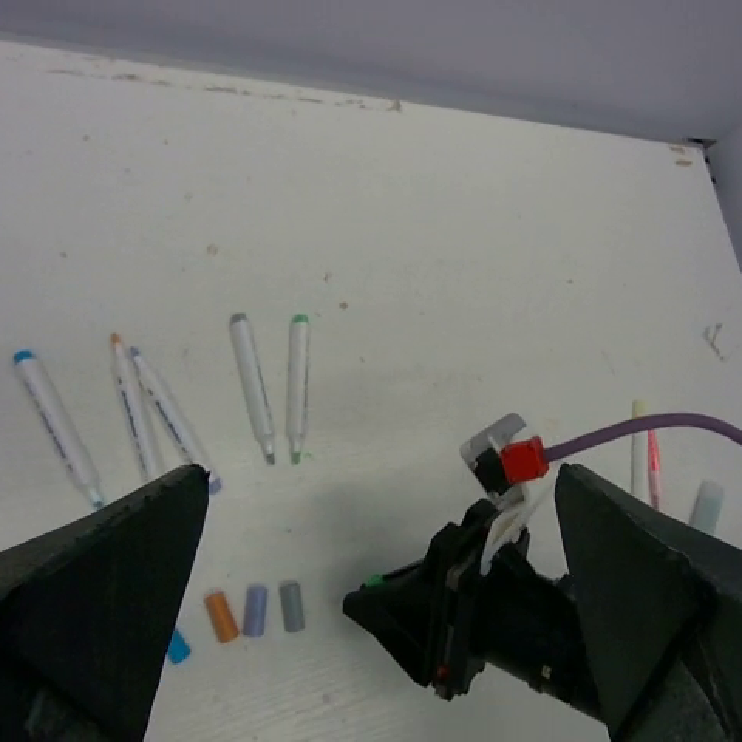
end effector approach distance the orange cap at [224, 626]	55 mm
TCP lateral offset to the white pen at [249, 370]	left: 114 mm
required lateral move for the orange cap at [224, 626]	left
the white pen at [249, 370] along-axis offset from fingertips	212 mm
